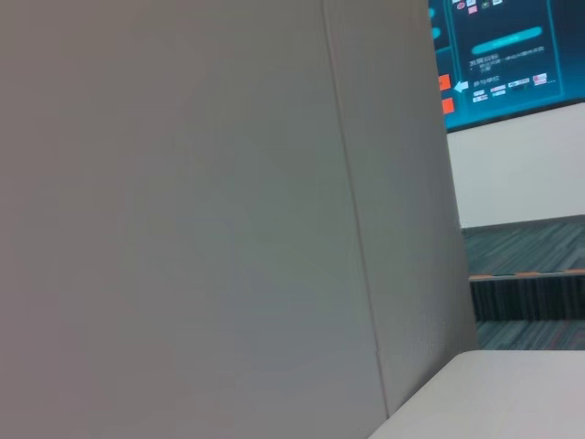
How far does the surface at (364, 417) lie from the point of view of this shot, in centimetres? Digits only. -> 57.9
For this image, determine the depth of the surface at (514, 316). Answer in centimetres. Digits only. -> 301.7
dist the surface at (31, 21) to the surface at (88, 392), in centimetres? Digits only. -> 22.3
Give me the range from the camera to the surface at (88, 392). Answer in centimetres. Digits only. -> 34.3
